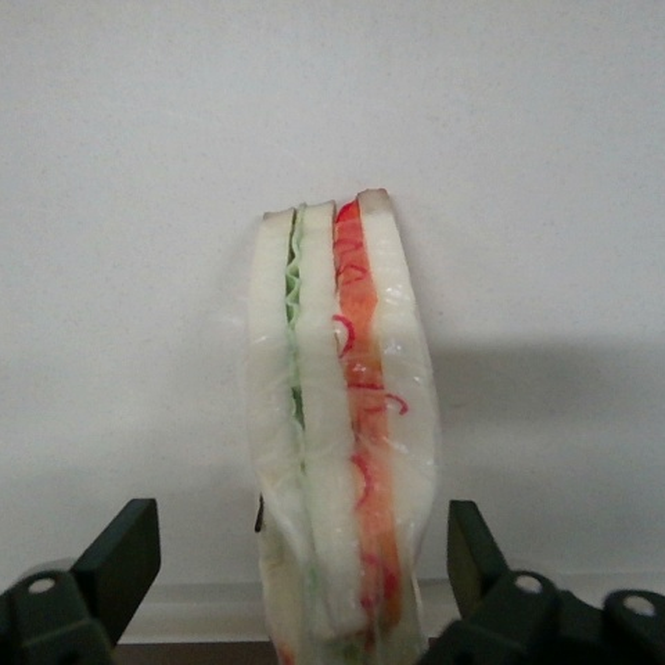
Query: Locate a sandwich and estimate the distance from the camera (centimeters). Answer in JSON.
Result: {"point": [337, 416], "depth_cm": 14.8}
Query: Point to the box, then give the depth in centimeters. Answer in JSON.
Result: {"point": null, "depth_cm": null}
